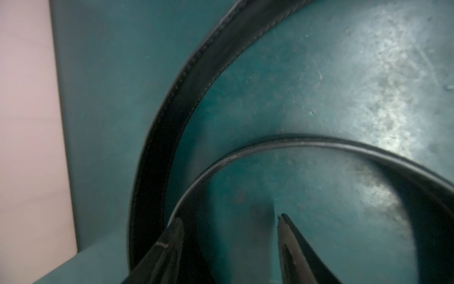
The belt lies at roughly 11 cm from the camera.
To aim the arm at the belt, jog it 3 cm to the left and 6 cm up.
